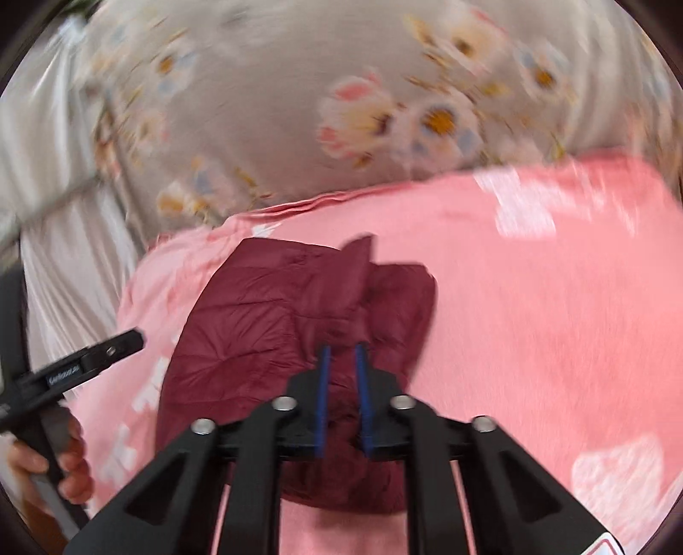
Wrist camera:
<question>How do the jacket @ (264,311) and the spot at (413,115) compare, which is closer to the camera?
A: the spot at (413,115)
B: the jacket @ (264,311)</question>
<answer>B</answer>
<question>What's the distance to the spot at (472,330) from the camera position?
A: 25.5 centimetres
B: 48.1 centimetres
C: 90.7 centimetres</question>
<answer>A</answer>
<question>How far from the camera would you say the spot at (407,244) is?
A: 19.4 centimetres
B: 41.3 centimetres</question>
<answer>B</answer>
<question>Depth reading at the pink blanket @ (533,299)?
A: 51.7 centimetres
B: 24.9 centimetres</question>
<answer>B</answer>
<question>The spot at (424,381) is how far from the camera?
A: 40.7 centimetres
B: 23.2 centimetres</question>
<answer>B</answer>
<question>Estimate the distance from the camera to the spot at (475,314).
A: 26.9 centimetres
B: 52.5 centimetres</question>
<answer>A</answer>
